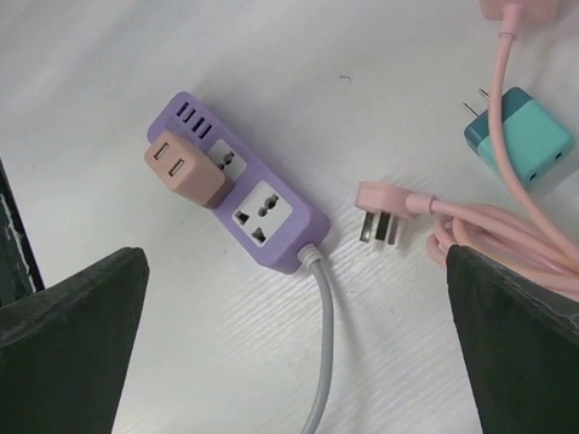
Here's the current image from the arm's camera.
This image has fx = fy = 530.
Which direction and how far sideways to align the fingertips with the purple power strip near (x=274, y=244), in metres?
0.014 to the left

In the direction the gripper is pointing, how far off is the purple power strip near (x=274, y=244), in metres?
0.105

